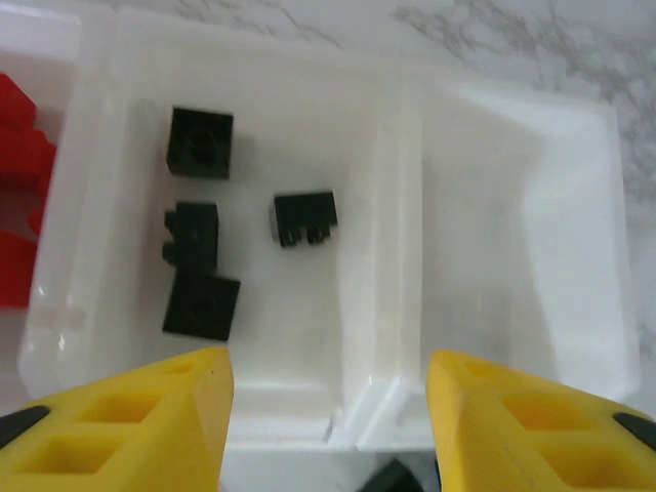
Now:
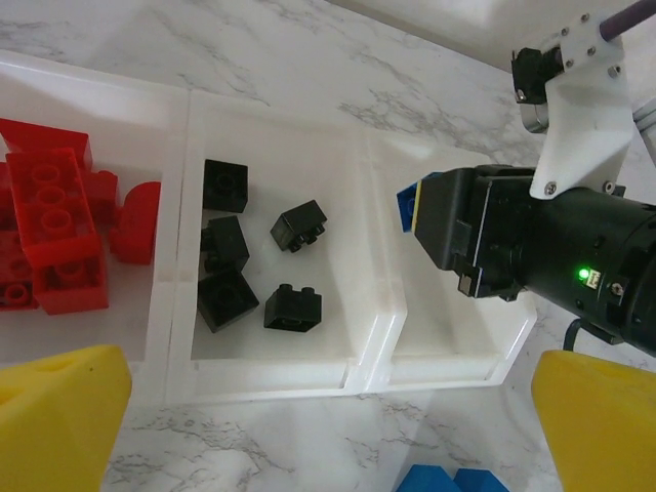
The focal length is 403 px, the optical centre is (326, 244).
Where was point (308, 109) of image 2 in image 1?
[345, 18]
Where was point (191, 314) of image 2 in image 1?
[84, 373]
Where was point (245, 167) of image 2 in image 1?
[229, 117]
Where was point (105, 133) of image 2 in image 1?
[28, 73]
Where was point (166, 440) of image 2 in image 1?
hidden
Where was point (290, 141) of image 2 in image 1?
[284, 86]
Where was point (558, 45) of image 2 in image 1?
out of view
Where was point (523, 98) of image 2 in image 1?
moved
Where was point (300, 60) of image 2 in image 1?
out of view
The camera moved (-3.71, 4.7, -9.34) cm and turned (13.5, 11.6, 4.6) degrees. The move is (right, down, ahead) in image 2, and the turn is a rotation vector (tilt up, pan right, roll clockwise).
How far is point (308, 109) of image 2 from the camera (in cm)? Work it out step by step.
Same point in image 1: (345, 18)
Lens distortion: small
With the camera's turn undone = (345, 18) rotated by (-13.5, -11.6, -4.6) degrees = (251, 130)
Disparity in x = 251 − 308 = -57 px
Pixels from centre = 251 − 326 = -75 px
Depth = (focal length × move right − pixels from centre × move ahead) ÷ disparity = (403 × (-3.71) − (-75) × (-9.34)) ÷ (-57) = (-1495.13 − 700.5) ÷ (-57) = -2195.63 ÷ (-57) = 38.5 cm
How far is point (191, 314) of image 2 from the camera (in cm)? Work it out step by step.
Same point in image 1: (84, 373)
Lens distortion: small
With the camera's turn undone = (84, 373) rotated by (-13.5, -11.6, -4.6) degrees = (-70, 555)
Disparity in x = -70 − 191 = -261 px
Pixels from centre = -70 − 326 = -396 px
Depth = (focal length × move right − pixels from centre × move ahead) ÷ disparity = (403 × (-3.71) − (-396) × (-9.34)) ÷ (-261) = (-1495.13 − 3698.64) ÷ (-261) = -5193.77 ÷ (-261) = 19.9 cm
